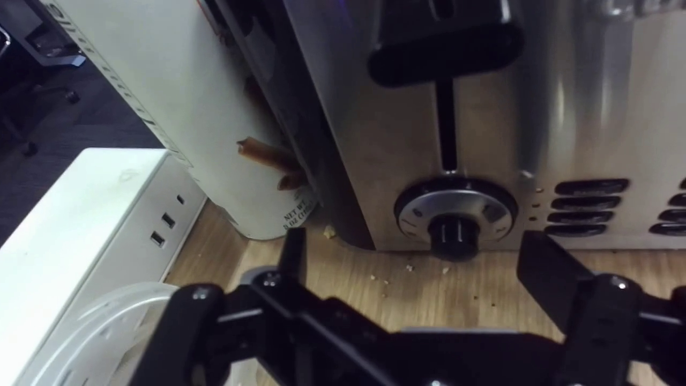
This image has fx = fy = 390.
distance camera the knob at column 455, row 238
Approximately 16.1 centimeters.
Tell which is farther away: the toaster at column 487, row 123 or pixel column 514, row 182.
Pixel column 514, row 182.
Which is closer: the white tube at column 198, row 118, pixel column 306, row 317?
Pixel column 306, row 317.
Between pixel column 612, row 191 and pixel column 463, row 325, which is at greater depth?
Pixel column 463, row 325.
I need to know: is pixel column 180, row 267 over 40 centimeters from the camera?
No.
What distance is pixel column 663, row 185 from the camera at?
Approximately 14.8 centimeters.
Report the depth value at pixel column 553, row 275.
Approximately 13.5 centimeters.
